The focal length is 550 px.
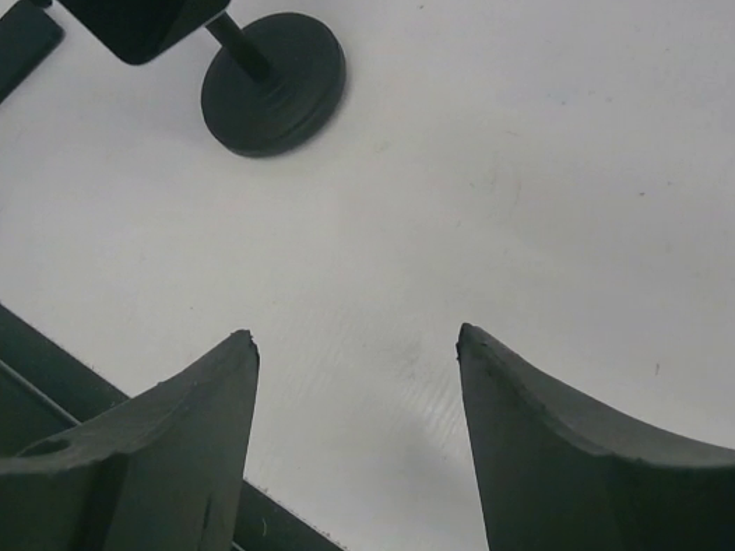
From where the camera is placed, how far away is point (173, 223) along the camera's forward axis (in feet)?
1.27

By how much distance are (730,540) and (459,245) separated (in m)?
0.29

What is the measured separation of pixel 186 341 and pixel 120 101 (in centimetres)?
21.6

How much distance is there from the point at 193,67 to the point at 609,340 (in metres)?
0.36

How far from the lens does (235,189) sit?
38.4 cm

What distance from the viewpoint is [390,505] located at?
0.30m

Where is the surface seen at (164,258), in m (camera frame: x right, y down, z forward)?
(-0.143, -0.012, 0.381)

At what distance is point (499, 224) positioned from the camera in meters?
0.33

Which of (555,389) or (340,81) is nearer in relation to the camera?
(555,389)

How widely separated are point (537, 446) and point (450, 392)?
0.752 ft

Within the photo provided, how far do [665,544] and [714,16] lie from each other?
1.278 ft

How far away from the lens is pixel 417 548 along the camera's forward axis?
0.946ft

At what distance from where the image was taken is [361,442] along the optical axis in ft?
1.02

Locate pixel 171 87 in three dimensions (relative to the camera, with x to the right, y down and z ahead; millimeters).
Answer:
(-156, -149, 428)

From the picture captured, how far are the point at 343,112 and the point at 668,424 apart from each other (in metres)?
0.28

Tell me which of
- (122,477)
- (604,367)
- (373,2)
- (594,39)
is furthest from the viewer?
(373,2)

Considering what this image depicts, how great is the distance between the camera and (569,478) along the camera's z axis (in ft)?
0.23

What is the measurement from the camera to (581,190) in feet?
1.07

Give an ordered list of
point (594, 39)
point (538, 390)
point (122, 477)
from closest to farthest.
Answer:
point (122, 477)
point (538, 390)
point (594, 39)

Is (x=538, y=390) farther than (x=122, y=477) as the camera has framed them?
Yes

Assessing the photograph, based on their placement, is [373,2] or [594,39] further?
[373,2]

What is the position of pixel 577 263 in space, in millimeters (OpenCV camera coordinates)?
(121, -7, 313)

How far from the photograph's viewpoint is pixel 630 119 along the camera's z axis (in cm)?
33.2
